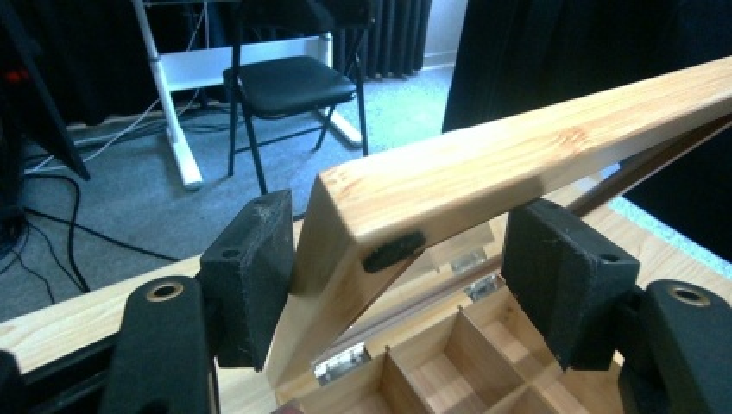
How far back from the surface at (316, 150) is the surface at (373, 73) along the optical axis (m)? Answer: about 0.61 meters
distance from camera to the surface at (560, 245) (m)? Answer: about 0.08 meters
Where along the depth axis is the surface at (327, 45), counting from the camera (m)? Answer: about 1.68 meters
